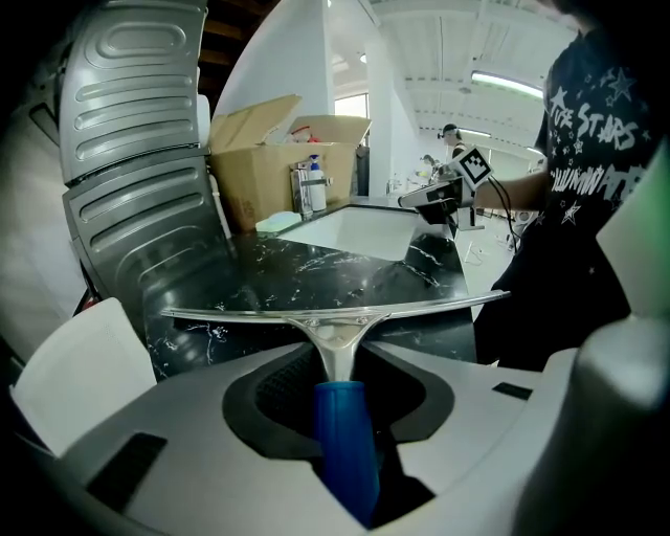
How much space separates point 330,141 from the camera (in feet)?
2.670

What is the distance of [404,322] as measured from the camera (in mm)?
137

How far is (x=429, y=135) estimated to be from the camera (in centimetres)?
163.9

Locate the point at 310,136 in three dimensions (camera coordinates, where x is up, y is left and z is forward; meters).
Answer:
(0.616, 0.118, 0.618)

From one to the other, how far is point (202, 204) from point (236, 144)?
0.838 ft

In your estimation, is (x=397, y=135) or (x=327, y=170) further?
(x=397, y=135)

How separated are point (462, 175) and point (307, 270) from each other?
31.0 cm

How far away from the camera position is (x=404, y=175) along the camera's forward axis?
5.965ft

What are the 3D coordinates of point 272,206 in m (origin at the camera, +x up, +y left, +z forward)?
(0.221, 0.231, 0.538)

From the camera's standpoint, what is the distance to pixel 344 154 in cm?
70.3

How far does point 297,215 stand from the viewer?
474mm

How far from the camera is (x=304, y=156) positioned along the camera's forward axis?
0.501 metres

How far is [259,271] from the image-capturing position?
0.231 m

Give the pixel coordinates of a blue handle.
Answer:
(344, 450)

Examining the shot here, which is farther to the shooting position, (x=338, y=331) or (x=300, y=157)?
(x=300, y=157)

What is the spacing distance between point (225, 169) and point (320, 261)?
61.5 centimetres

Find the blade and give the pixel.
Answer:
[335, 313]

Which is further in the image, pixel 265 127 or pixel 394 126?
pixel 394 126

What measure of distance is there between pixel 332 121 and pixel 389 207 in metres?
0.786
